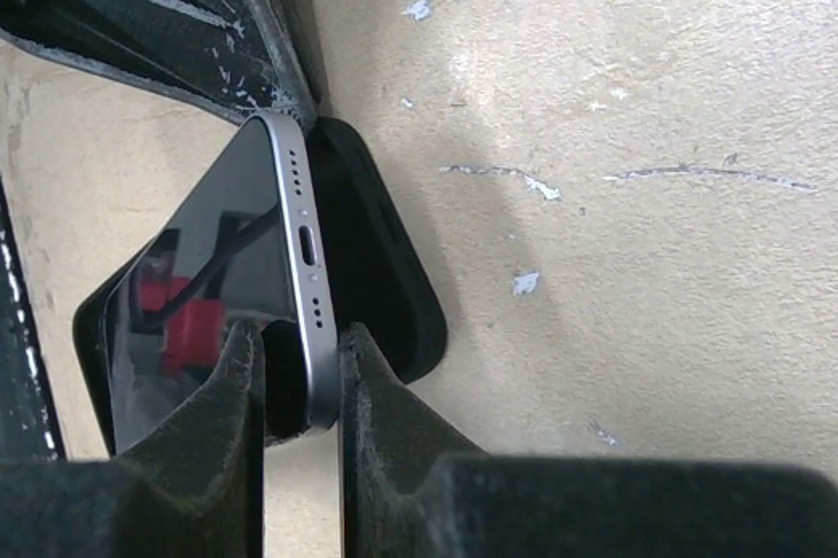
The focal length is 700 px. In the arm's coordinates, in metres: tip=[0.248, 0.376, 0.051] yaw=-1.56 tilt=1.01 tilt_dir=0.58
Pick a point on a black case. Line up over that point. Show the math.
Black case: at (377, 269)
Where the gripper would land: (390, 316)
Error right in the picture ≈ -0.004 m
Error up in the picture ≈ 0.011 m
Picture right, in the arm's axes = (cos(yaw), sin(yaw)) = (cos(-1.56), sin(-1.56)) = (0.011, -1.000)
Picture up, in the arm's axes = (-sin(yaw), cos(yaw)) = (1.000, 0.011)
Move = error right * picture right + error up * picture up = -0.004 * (0.011, -1.000) + 0.011 * (1.000, 0.011) = (0.011, 0.004) m
Goal = tip + move = (0.248, 0.376) + (0.011, 0.004) = (0.259, 0.380) m
Distance to move = sqrt(0.011^2 + 0.004^2) = 0.012 m
Lined up already (within 0.02 m)? 0.012 < 0.02, so yes
